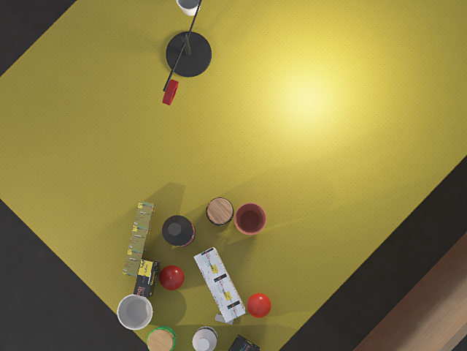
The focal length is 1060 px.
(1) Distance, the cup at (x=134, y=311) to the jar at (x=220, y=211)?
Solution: 0.35 m.
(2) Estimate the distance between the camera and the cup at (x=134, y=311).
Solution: 2.78 m.
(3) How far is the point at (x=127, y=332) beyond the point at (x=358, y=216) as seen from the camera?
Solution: 0.80 m.
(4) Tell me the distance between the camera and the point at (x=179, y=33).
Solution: 2.84 m.
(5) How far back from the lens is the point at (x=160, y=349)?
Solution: 2.67 m.
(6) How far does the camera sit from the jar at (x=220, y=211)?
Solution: 2.71 m.
